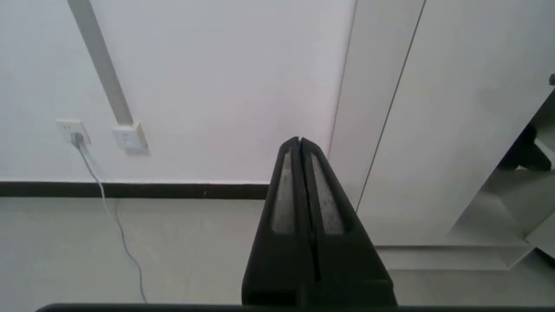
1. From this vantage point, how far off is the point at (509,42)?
That's 17 inches.
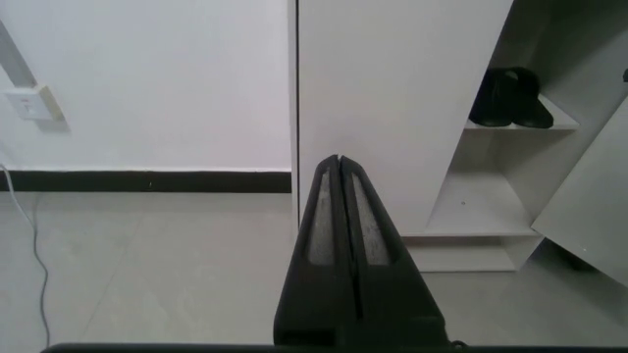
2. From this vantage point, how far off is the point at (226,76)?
That's 29 inches.
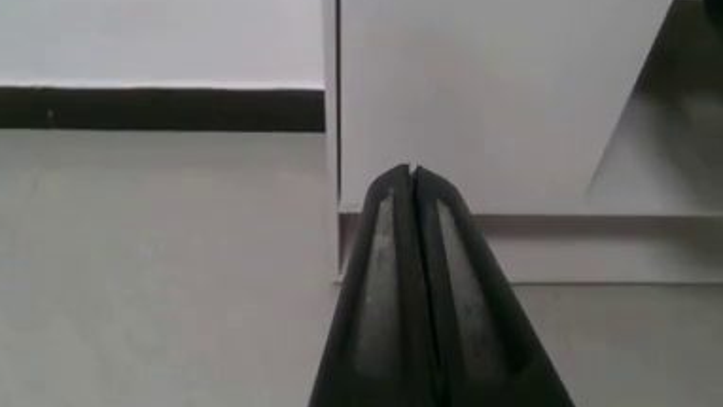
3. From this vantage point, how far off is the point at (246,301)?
That's 30 inches.
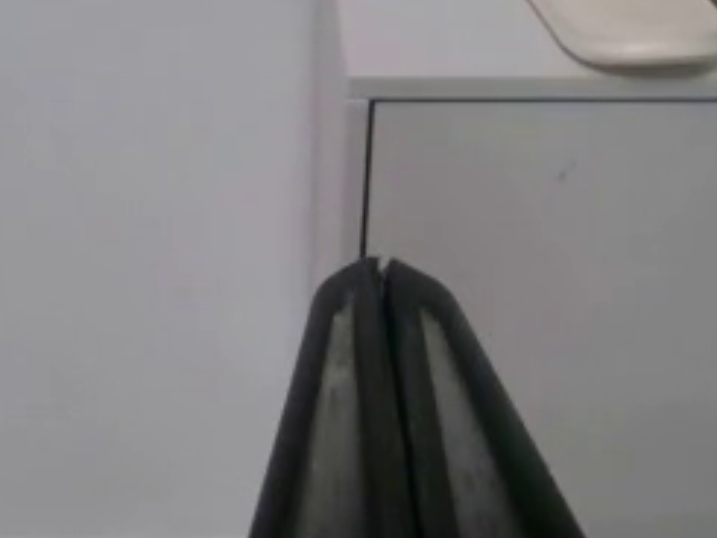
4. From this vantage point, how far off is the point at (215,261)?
That's 33 inches.
